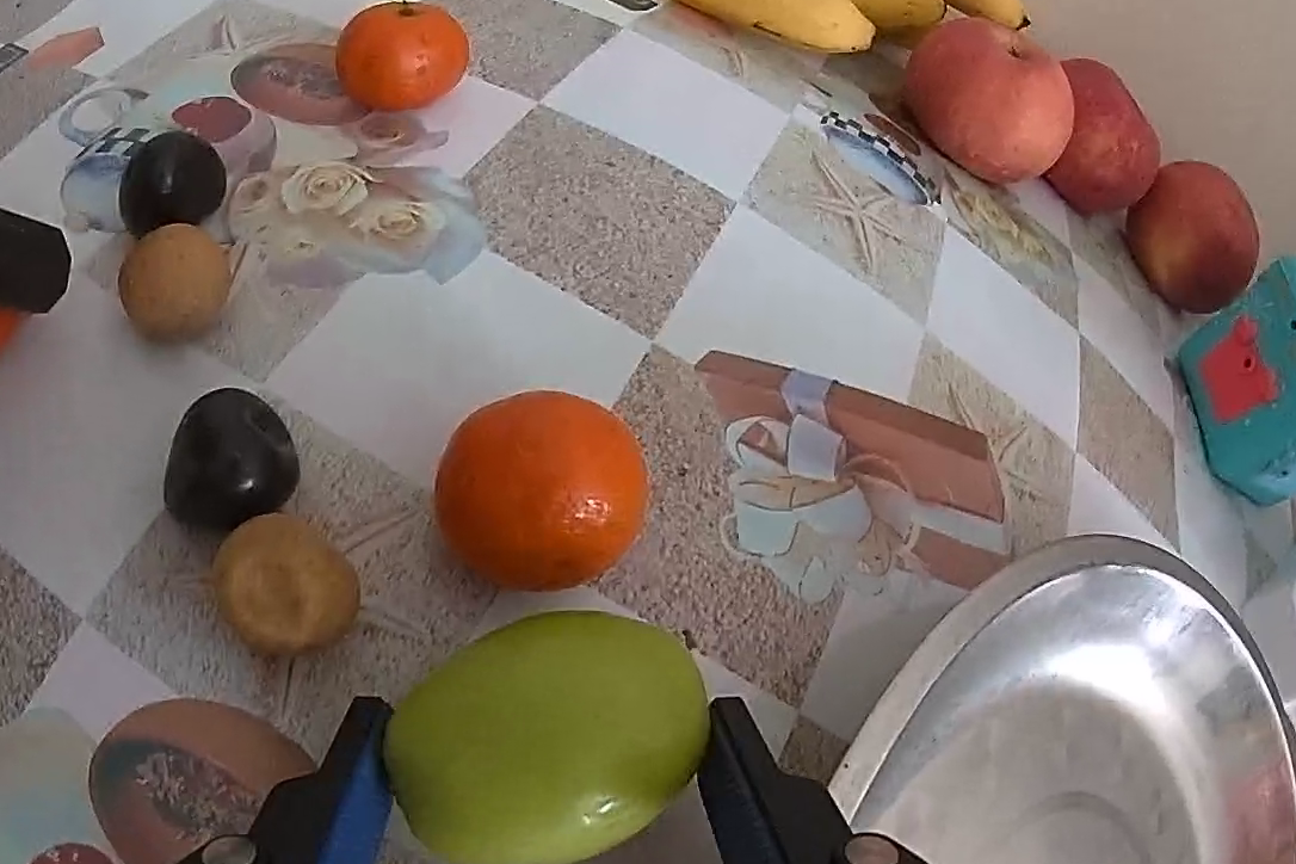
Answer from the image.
- To grab the metal plate at [1091, 717], should the gripper move toward the right or left side of the image?
- right
- After flipping this image so left swaps with right, is the metal plate at [1091, 717] on the right or left?
- left
